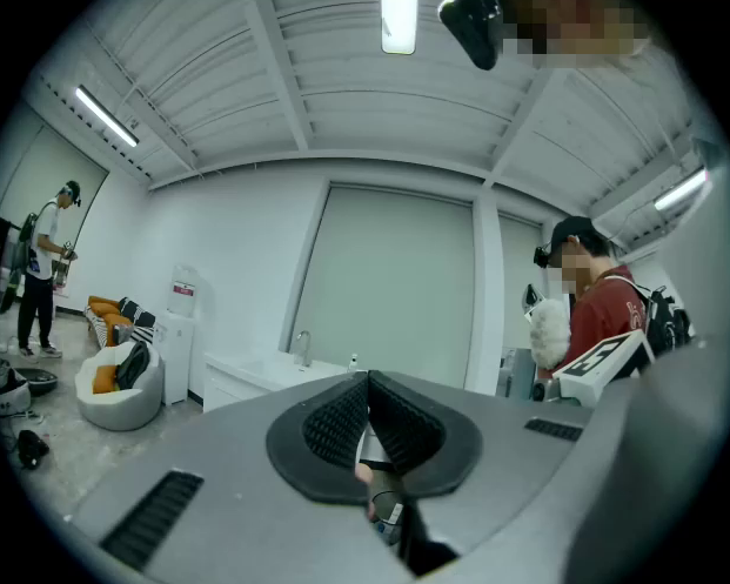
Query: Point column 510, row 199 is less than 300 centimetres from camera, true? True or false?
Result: true
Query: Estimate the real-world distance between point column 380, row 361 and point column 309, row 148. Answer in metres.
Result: roughly 2.139 metres
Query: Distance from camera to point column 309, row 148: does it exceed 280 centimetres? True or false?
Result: false
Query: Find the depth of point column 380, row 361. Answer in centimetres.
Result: roughly 139.2 centimetres
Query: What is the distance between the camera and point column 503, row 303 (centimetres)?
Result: roughly 129.9 centimetres
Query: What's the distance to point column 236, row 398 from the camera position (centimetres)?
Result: roughly 77.8 centimetres
